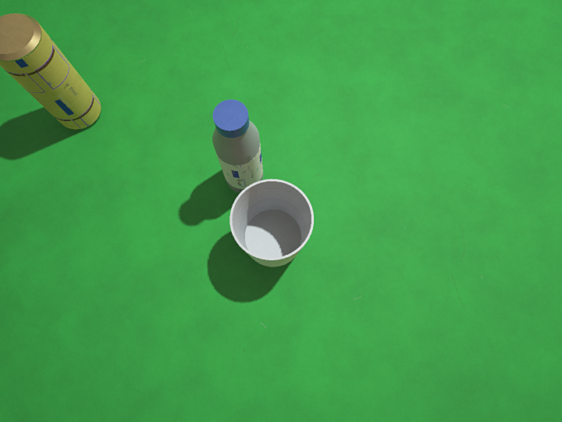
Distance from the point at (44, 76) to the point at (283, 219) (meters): 0.280
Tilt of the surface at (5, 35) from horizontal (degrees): 0
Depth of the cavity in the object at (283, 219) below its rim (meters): 0.072
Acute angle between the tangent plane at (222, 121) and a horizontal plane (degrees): 0
